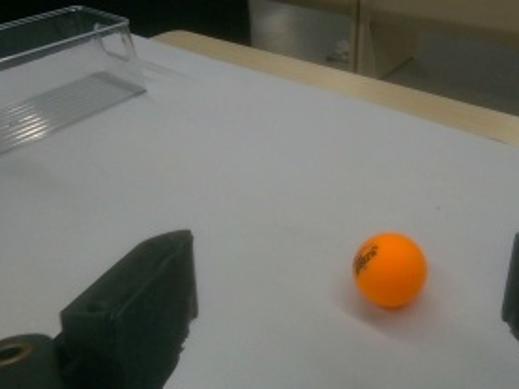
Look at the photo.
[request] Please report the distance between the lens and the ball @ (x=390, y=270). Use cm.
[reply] 21.0 cm.
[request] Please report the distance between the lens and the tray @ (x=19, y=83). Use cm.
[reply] 35.0 cm.
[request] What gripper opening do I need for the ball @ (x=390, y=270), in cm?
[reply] Maybe 3.8 cm.
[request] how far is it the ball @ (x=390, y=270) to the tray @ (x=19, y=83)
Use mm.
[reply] They're about 357 mm apart.
